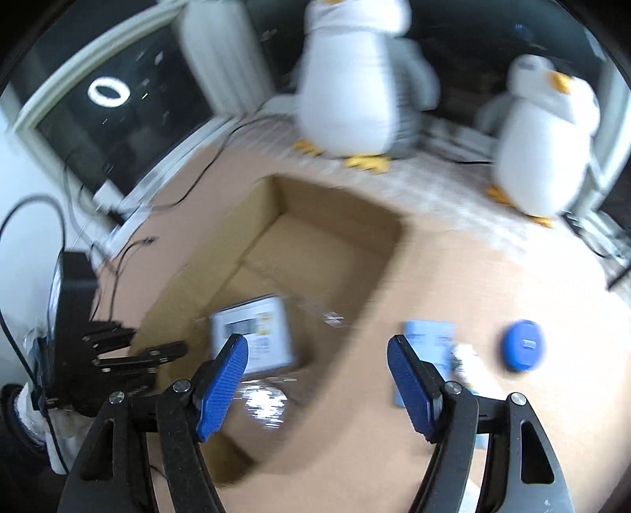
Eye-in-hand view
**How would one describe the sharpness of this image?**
Somewhat soft and blurry

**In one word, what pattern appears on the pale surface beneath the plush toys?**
Checkered

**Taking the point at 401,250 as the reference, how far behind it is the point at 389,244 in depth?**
0.054 meters

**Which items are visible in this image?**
The image shows an open cardboard box with a white package inside, two penguin plush toys, a blue round object, a light blue item, black cables, and black gripper arms with blue pads.

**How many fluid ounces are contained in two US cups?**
16 fluid ounces

